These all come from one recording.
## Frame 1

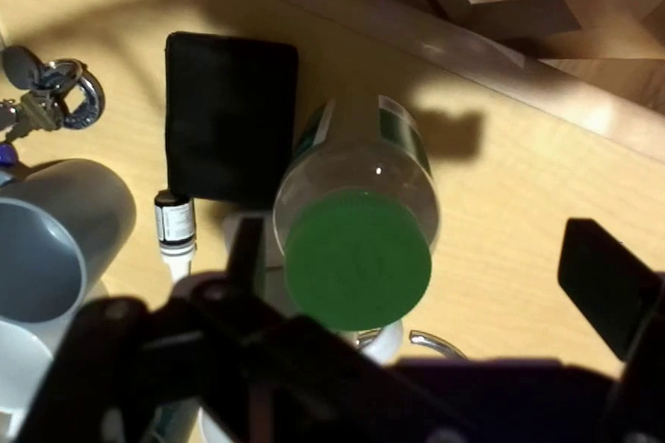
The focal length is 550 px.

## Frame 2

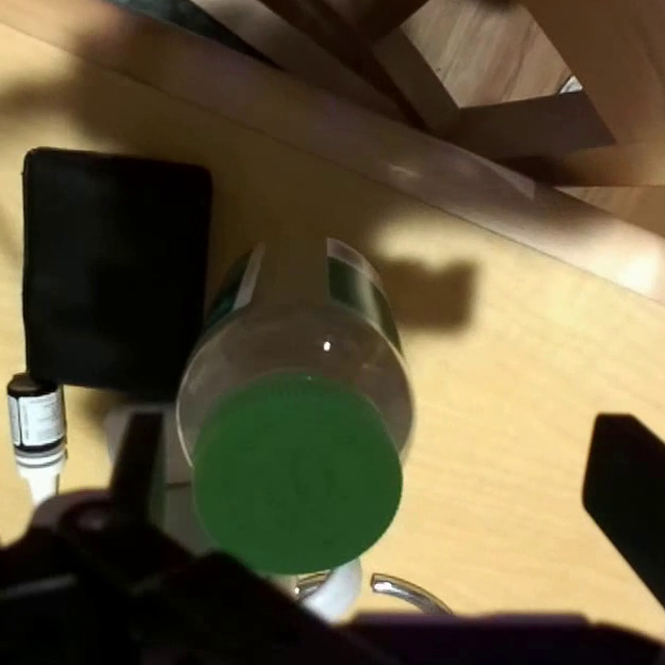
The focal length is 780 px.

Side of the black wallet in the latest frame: left.
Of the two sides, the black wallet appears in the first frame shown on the left.
